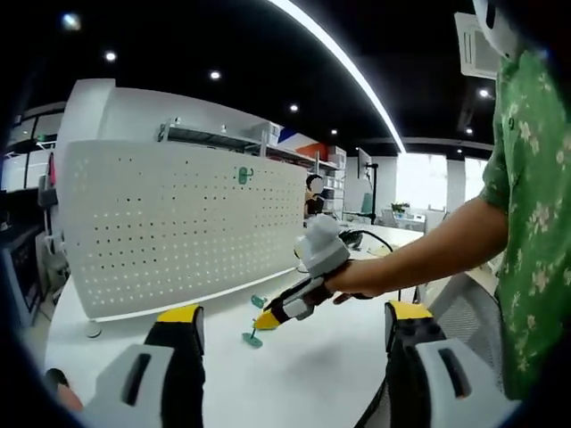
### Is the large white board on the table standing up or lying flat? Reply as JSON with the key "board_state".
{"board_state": "standing up"}

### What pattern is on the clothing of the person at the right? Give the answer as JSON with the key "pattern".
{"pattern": "floral"}

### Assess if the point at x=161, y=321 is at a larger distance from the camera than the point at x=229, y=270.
No

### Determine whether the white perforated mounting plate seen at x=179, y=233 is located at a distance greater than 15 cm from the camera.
Yes

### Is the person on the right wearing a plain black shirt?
No, the person is wearing a green shirt with a pale floral print.

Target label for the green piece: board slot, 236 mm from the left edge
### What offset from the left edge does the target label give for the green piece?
236 mm

